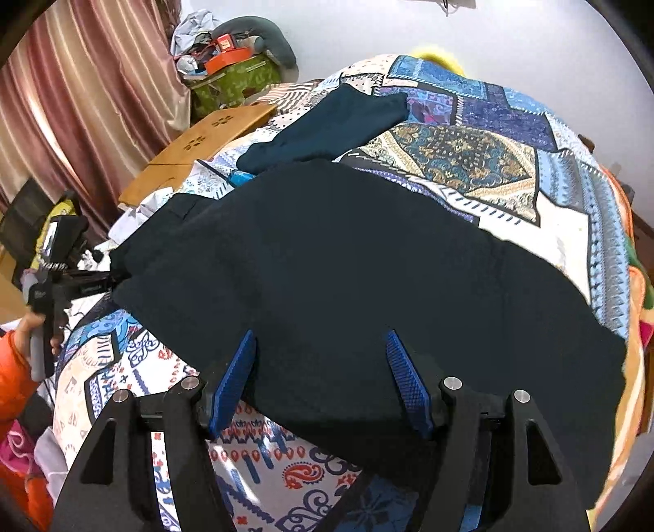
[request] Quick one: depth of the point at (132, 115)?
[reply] about 1029 mm
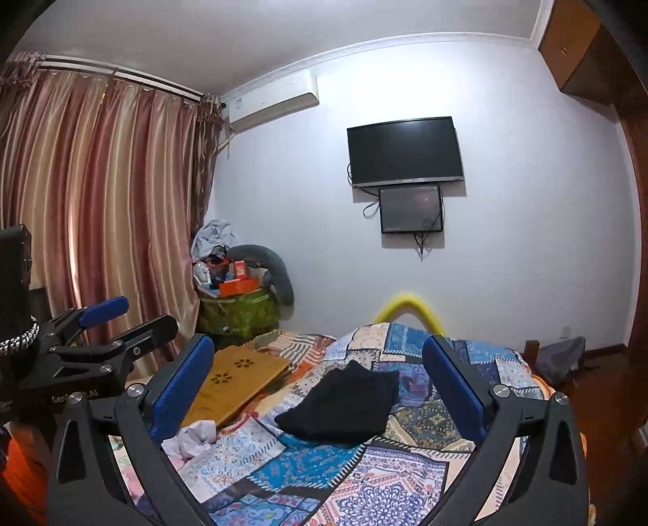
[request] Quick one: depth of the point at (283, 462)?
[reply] about 439 mm
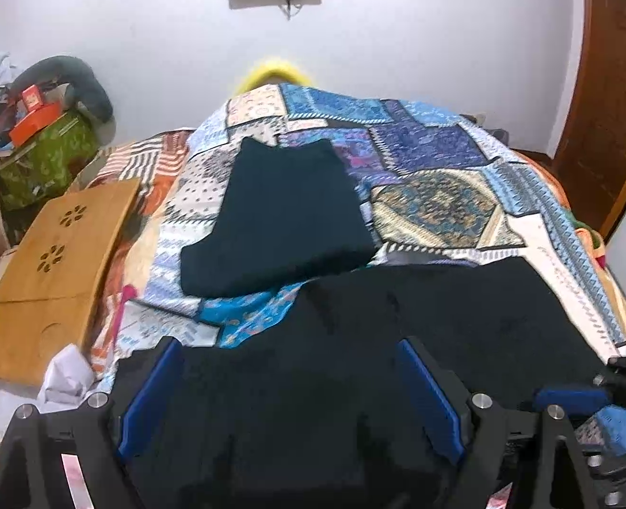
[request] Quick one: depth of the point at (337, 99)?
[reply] about 676 mm
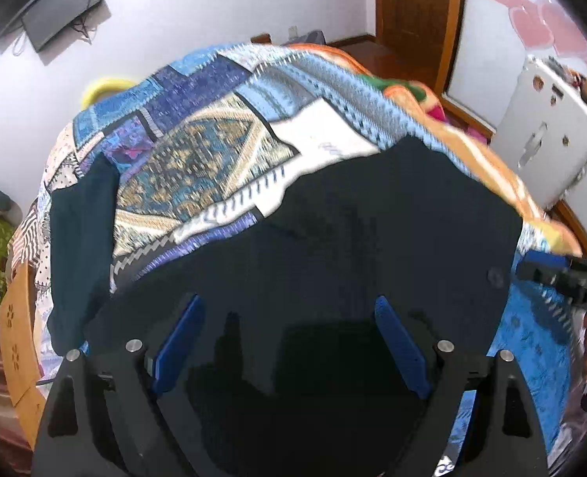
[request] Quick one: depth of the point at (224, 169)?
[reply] about 266 mm
